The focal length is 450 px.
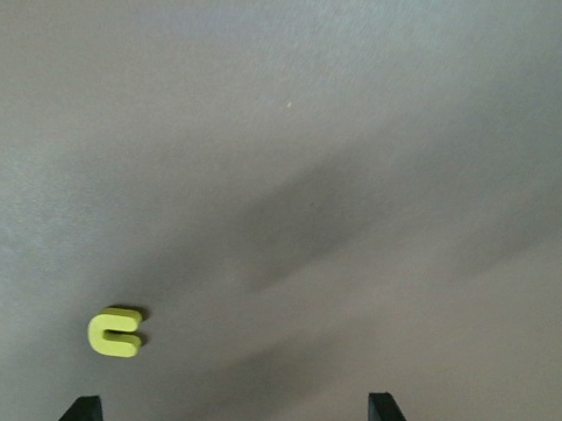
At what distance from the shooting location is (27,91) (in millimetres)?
198

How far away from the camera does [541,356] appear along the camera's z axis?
0.236 meters

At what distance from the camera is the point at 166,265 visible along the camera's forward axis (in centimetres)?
21.8

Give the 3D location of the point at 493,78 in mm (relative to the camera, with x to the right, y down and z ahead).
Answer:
(94, -58, 203)

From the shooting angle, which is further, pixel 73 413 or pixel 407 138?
pixel 407 138

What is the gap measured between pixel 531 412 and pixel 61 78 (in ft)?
0.960

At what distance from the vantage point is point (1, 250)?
0.215m

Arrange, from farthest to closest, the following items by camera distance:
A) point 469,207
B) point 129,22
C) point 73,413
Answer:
point 469,207
point 129,22
point 73,413

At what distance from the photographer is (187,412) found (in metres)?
0.238

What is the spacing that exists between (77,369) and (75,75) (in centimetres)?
14.8

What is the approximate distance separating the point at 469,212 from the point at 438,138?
0.039 meters

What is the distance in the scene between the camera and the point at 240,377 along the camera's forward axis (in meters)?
0.234

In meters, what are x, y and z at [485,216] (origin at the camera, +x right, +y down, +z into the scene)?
(0.098, 0.003, 0.218)

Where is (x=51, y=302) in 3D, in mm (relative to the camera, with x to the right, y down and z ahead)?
(-116, 47, 221)

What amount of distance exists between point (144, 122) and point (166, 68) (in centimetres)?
2.6

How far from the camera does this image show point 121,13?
193 mm

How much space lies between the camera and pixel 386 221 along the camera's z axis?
217 mm

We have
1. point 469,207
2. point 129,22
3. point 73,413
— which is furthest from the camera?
point 469,207

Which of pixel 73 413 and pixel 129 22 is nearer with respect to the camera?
pixel 73 413

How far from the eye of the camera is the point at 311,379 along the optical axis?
23.5 centimetres

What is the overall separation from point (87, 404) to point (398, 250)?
0.495 ft

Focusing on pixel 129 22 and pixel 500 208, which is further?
pixel 500 208

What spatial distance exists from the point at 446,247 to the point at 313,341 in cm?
8.1
